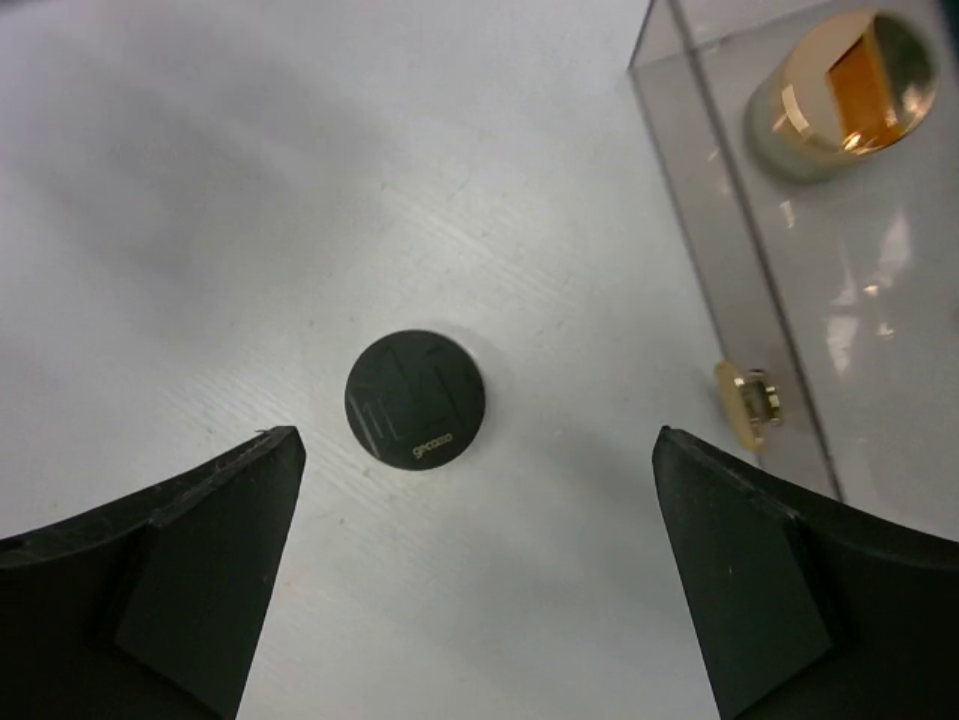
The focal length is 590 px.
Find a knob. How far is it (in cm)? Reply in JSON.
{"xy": [746, 402], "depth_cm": 23.5}
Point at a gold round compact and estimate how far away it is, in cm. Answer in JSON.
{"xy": [839, 75], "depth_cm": 22.2}
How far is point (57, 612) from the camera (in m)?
0.065
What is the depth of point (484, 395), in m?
0.282
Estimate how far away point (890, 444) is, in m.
0.273
